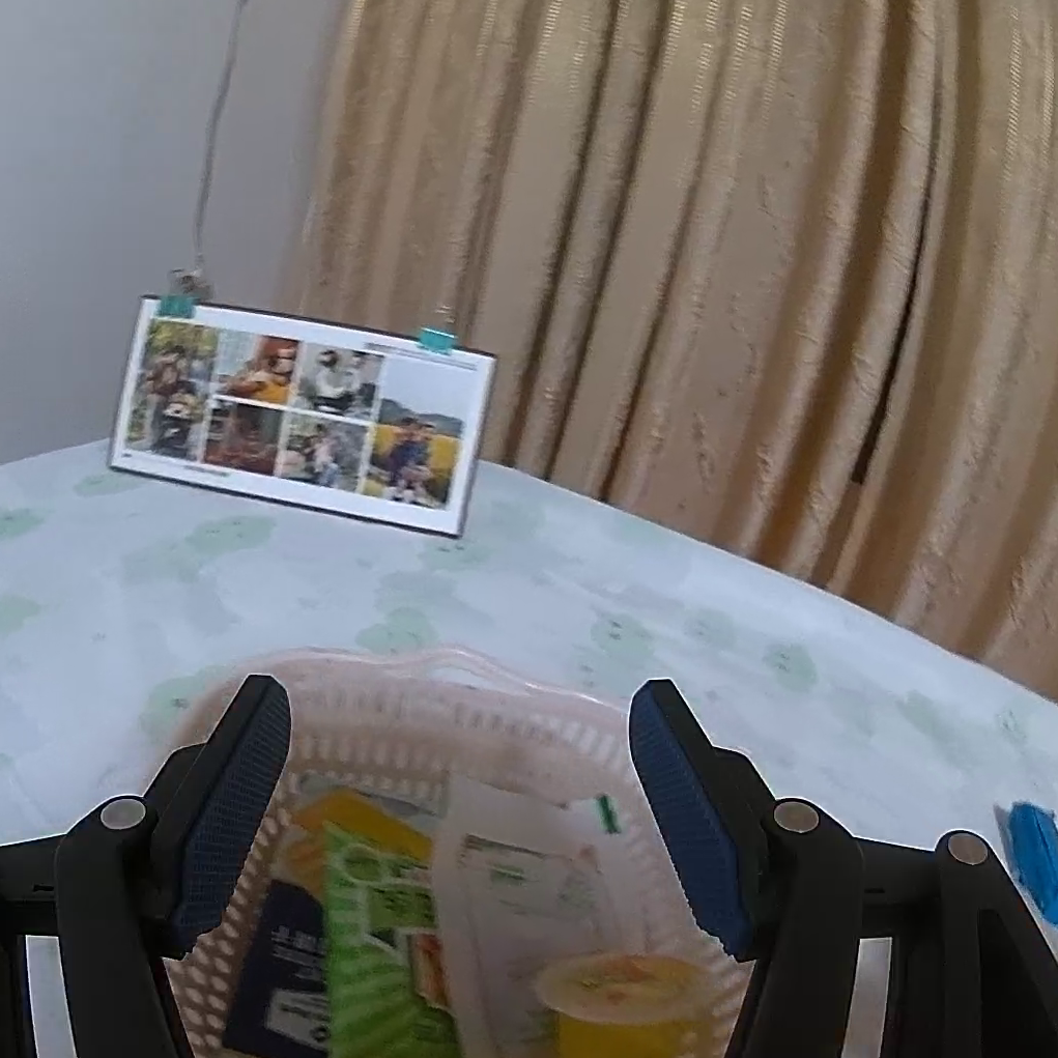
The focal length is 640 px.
**Question:** In a horizontally flipped copy of this photo, is the yellow cup at 608,1025 to the right or left of the green packet at 388,941?
**Answer:** left

**Question:** Suppose the image is a map with north at the top. Is the white packet at 519,894 north of the photo card at 304,411?
**Answer:** no

